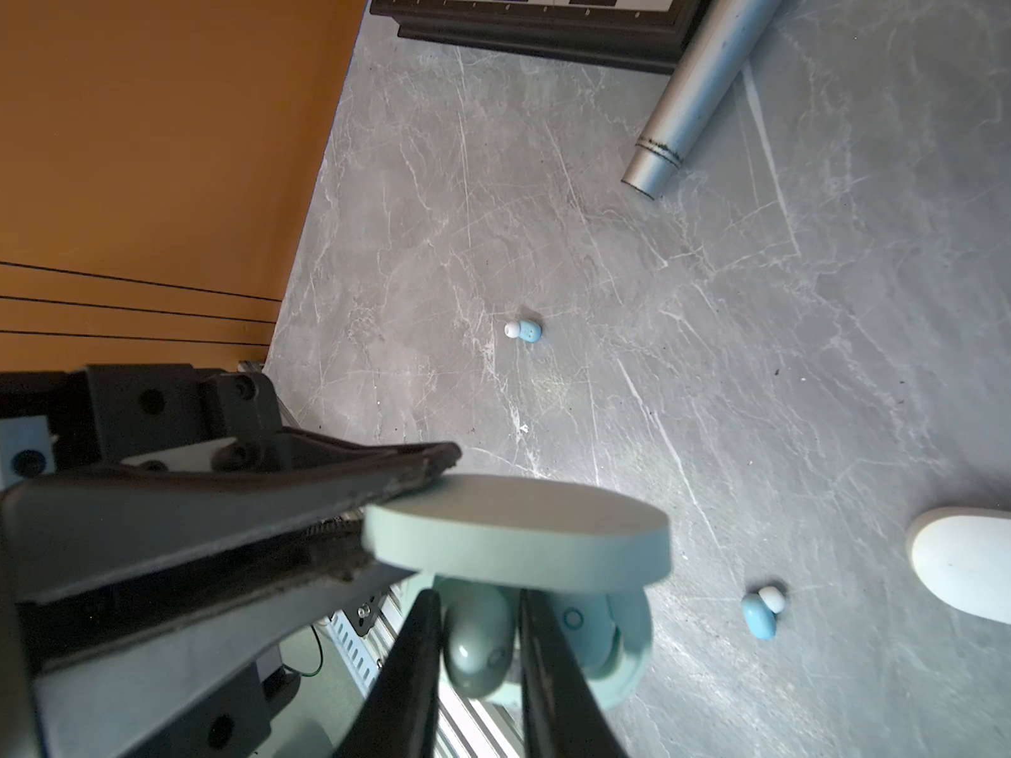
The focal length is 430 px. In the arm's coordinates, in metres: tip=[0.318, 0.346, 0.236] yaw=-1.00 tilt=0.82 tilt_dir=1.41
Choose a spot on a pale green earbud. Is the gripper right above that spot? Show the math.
Pale green earbud: at (478, 646)
Going straight down, the gripper lands at: (474, 608)
Offset right in the image ≈ 0.007 m
Offset up in the image ≈ -0.002 m
Image right, in the arm's axes = (cos(yaw), sin(yaw)) = (cos(-1.00), sin(-1.00)) = (0.540, -0.841)
Image up, in the arm's axes = (-sin(yaw), cos(yaw)) = (0.841, 0.540)
Move = offset right × image right + offset up × image up = 0.007 × (0.540, -0.841) + (-0.002) × (0.841, 0.540) = (0.002, -0.007) m
Target = tip + move = (0.318, 0.346) + (0.002, -0.007) = (0.320, 0.339) m
Distance to move = √(0.002² + (-0.007)²) = 0.007 m
Lined up (within 0.02 m)? 0.007 < 0.02, so yes
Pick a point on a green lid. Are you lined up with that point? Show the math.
Green lid: at (516, 531)
Going straight down, the gripper lands at: (474, 608)
Offset right in the image ≈ 0.023 m
Offset up in the image ≈ 0.025 m
Image right, in the arm's axes = (cos(yaw), sin(yaw)) = (cos(-1.00), sin(-1.00)) = (0.540, -0.841)
Image up, in the arm's axes = (-sin(yaw), cos(yaw)) = (0.841, 0.540)
Move = offset right × image right + offset up × image up = 0.023 × (0.540, -0.841) + 0.025 × (0.841, 0.540) = (0.033, -0.006) m
Target = tip + move = (0.318, 0.346) + (0.033, -0.006) = (0.351, 0.340) m
Distance to move = √(0.033² + (-0.006)²) = 0.034 m
Lined up (within 0.02 m)? 0.034 ≥ 0.02, so no
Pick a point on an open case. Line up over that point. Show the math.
Open case: at (622, 643)
Going straight down, the gripper lands at: (474, 608)
Offset right in the image ≈ 0.027 m
Offset up in the image ≈ -0.006 m
Image right, in the arm's axes = (cos(yaw), sin(yaw)) = (cos(-1.00), sin(-1.00)) = (0.540, -0.841)
Image up, in the arm's axes = (-sin(yaw), cos(yaw)) = (0.841, 0.540)
Move = offset right × image right + offset up × image up = 0.027 × (0.540, -0.841) + (-0.006) × (0.841, 0.540) = (0.010, -0.026) m
Target = tip + move = (0.318, 0.346) + (0.010, -0.026) = (0.328, 0.320) m
Distance to move = √(0.010² + (-0.026)²) = 0.028 m
Already lined up (within 0.02 m)? 0.028 ≥ 0.02, so no
